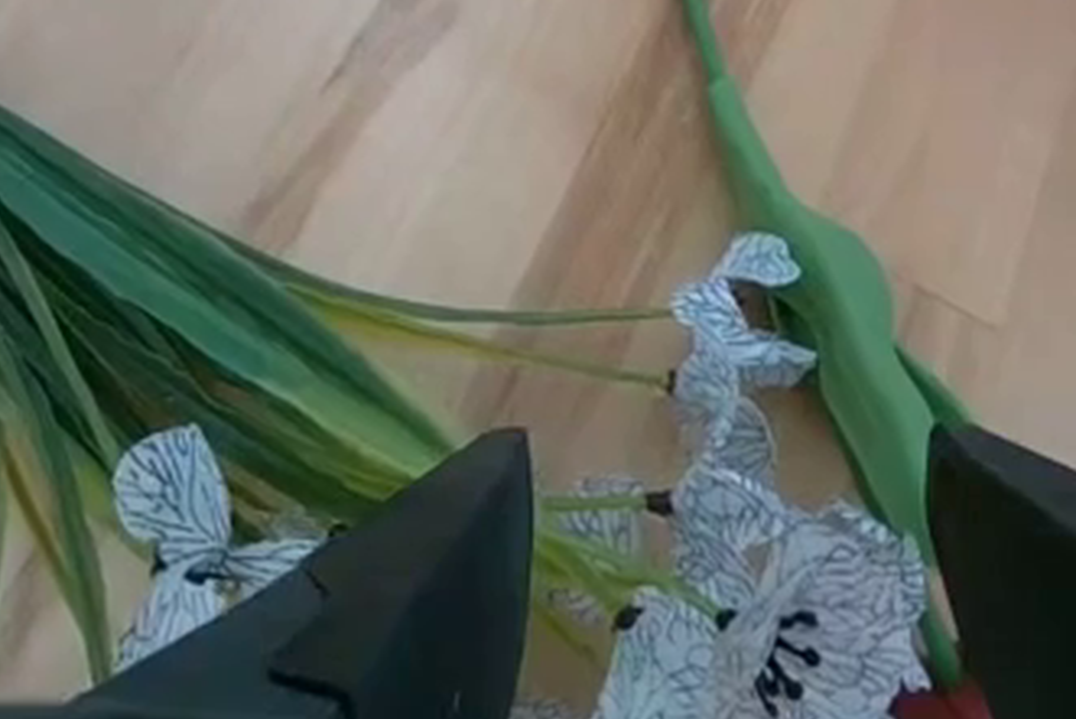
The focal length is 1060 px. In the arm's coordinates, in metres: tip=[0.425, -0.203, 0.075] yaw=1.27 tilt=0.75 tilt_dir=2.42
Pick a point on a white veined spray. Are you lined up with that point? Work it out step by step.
White veined spray: at (749, 632)
Where the gripper would land if it went straight down: (532, 547)
Gap right in the picture: about 0.026 m
Gap up in the picture: about -0.014 m
Picture right, in the arm's axes = (cos(yaw), sin(yaw)) = (cos(1.27), sin(1.27)) = (0.296, 0.955)
Picture up, in the arm's axes = (-sin(yaw), cos(yaw)) = (-0.955, 0.296)
Move = gap right * picture right + gap up * picture up = 0.026 * (0.296, 0.955) + (-0.014) * (-0.955, 0.296) = (0.021, 0.021) m
Goal = tip + move = (0.425, -0.203) + (0.021, 0.021) = (0.446, -0.182) m
Distance to move = sqrt(0.021^2 + 0.021^2) = 0.030 m
Lined up (within 0.02 m)? 0.030 >= 0.02, so no
